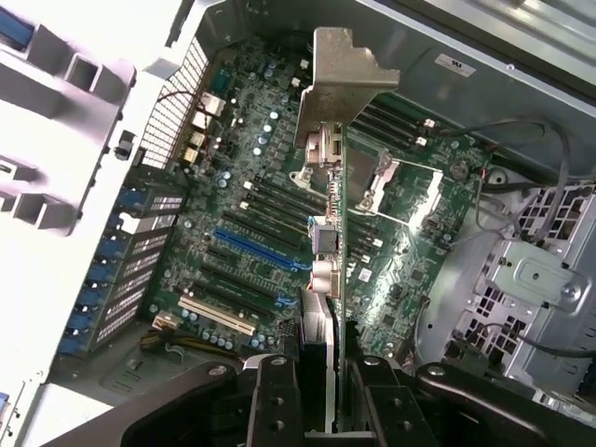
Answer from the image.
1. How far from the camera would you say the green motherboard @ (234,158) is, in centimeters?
approx. 39.2 cm
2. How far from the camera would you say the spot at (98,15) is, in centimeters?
approx. 39.7 cm
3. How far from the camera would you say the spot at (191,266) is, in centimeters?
approx. 39.9 cm
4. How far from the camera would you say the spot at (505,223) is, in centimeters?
approx. 41.7 cm
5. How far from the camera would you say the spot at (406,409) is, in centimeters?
approx. 8.2 cm
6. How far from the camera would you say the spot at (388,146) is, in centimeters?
approx. 39.5 cm
